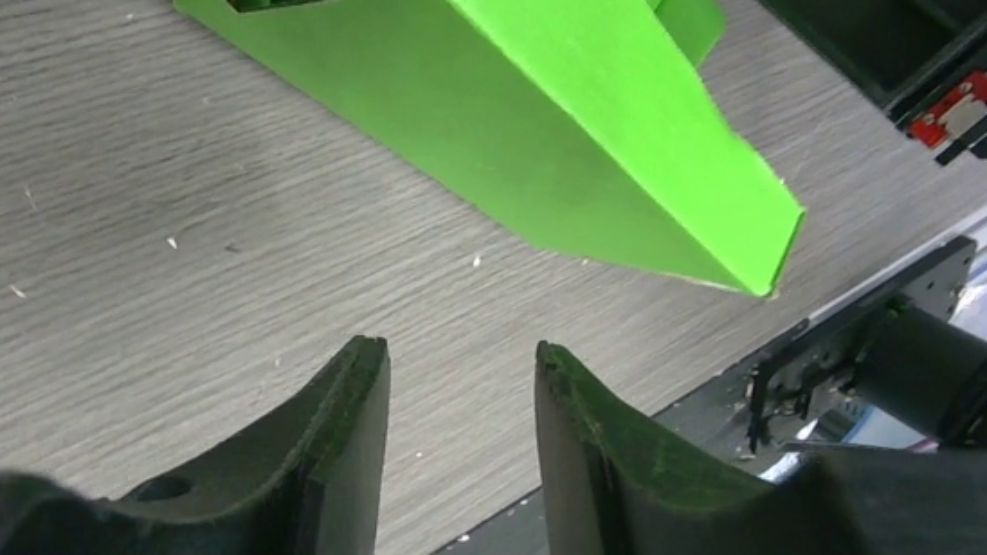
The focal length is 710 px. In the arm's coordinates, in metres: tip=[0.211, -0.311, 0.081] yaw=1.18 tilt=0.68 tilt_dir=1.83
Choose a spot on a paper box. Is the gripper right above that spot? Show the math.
Paper box: at (499, 11)
Going straight down, the gripper lands at: (331, 238)
Offset right in the image: about -0.003 m
Offset up in the image: about 0.070 m
Image right, in the arm's axes = (cos(yaw), sin(yaw)) = (cos(1.18), sin(1.18)) = (0.381, 0.925)
Image up, in the arm's axes = (-sin(yaw), cos(yaw)) = (-0.925, 0.381)
Move = offset right * image right + offset up * image up = -0.003 * (0.381, 0.925) + 0.070 * (-0.925, 0.381) = (-0.066, 0.024) m
Target = tip + move = (0.211, -0.311) + (-0.066, 0.024) = (0.145, -0.287) m
Length of the move = sqrt((-0.066)^2 + 0.024^2) = 0.070 m
Lined up (within 0.02 m)? 0.070 >= 0.02, so no
